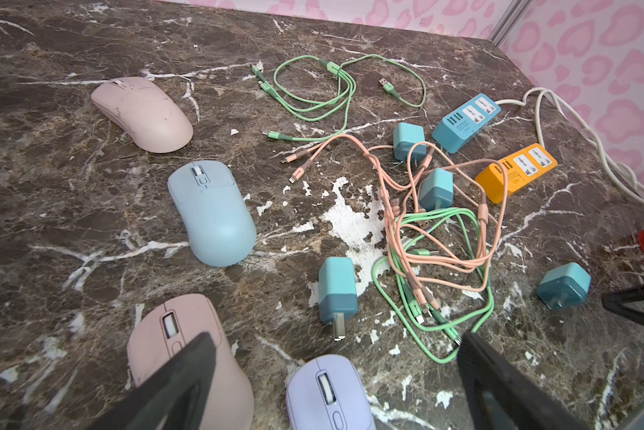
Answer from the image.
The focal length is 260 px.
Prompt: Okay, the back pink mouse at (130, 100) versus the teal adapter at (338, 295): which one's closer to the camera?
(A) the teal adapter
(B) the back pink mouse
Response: A

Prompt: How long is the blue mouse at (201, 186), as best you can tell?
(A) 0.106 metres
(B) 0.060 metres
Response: A

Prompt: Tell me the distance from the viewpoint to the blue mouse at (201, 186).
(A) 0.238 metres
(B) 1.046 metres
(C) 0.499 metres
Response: A

